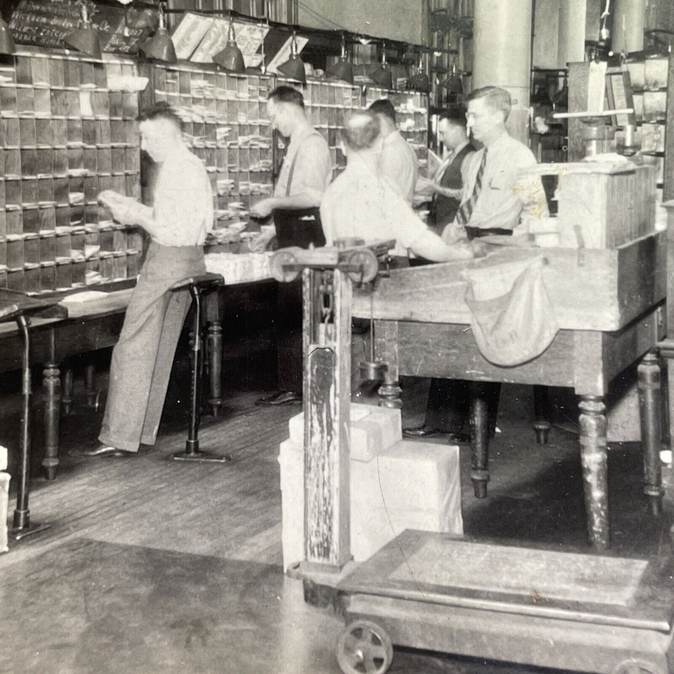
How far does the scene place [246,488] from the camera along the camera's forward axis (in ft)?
15.0

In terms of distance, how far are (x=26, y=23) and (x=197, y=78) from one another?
1714 mm

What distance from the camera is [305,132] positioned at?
5992mm

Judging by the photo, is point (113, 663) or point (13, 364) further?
point (13, 364)

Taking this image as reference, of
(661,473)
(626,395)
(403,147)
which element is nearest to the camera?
(661,473)

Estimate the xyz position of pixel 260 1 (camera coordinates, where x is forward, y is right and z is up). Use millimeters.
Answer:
(9391, -677, 2990)

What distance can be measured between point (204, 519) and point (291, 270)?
1499 mm

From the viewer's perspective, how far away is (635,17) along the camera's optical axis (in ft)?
54.9

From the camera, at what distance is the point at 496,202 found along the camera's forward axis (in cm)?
489

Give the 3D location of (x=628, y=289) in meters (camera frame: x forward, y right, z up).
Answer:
(3.52, 0.97, 0.16)

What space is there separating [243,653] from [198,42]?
5915 millimetres

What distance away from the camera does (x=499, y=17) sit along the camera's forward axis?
28.9 feet

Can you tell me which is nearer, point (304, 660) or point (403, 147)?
point (304, 660)

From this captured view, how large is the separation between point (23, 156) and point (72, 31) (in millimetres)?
814

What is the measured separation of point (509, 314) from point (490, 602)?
1042mm

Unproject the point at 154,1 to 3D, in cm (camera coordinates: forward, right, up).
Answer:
(727, -126, 231)

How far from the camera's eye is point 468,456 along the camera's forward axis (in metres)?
5.10

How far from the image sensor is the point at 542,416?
17.4 feet

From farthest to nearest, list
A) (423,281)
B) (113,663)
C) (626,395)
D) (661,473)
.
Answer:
(626,395), (661,473), (423,281), (113,663)

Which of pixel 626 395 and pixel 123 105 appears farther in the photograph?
pixel 123 105

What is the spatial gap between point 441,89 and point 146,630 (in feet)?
36.4

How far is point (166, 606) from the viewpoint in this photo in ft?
10.6

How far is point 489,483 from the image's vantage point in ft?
15.2
